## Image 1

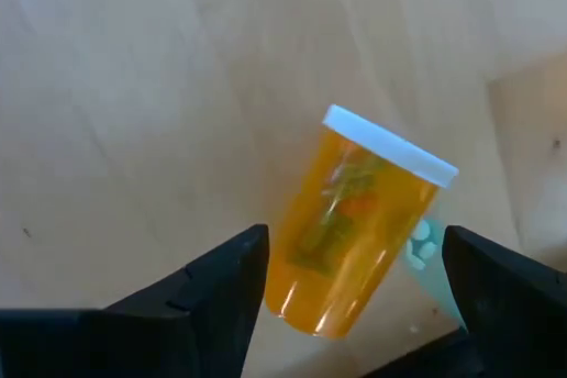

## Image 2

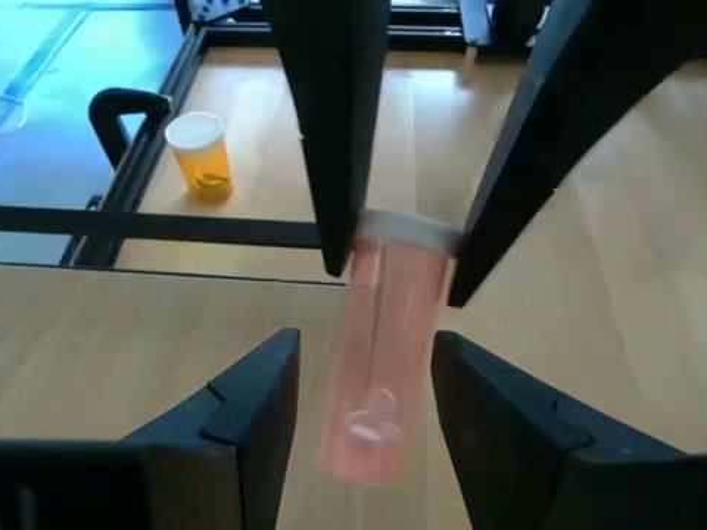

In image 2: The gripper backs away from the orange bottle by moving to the right.
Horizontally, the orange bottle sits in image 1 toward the right.
